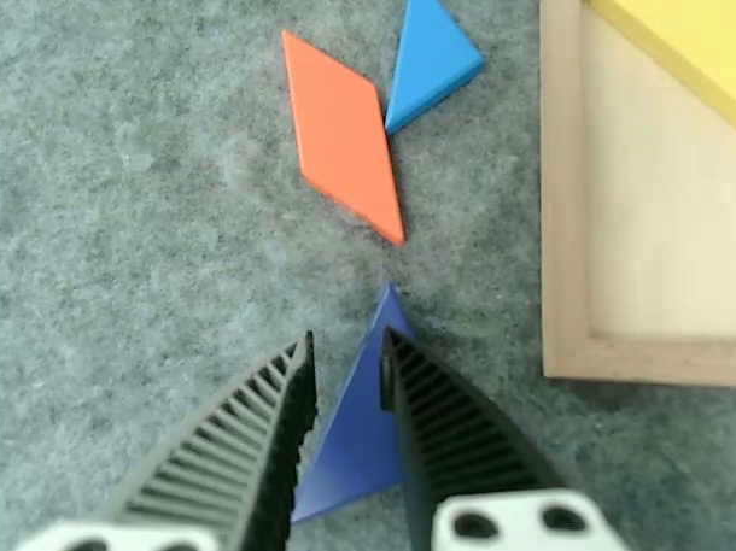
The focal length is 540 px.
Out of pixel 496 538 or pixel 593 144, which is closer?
pixel 496 538

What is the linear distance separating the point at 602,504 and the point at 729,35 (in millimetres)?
131

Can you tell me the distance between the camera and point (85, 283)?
0.163 metres

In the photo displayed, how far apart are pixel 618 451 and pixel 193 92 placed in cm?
16.1

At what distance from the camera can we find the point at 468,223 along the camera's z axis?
0.155m

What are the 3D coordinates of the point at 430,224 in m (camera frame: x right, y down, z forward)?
(0.018, -0.015, 0.156)

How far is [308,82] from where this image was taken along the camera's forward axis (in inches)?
6.38

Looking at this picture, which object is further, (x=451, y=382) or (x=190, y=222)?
(x=190, y=222)

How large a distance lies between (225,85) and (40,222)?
0.233 feet

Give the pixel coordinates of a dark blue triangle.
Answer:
[355,437]

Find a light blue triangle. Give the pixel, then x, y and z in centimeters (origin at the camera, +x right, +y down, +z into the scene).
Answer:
(428, 57), at (1.8, -6.3, 15.8)

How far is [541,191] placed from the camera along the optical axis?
15.4 centimetres

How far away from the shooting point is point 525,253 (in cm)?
15.1

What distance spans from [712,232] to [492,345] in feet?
0.216

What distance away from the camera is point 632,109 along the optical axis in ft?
0.512

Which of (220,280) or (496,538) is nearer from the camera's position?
(496,538)

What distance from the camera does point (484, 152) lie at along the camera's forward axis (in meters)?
0.159

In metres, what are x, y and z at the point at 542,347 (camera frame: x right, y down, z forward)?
(0.046, 0.019, 0.145)

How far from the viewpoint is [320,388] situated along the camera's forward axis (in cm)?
14.9
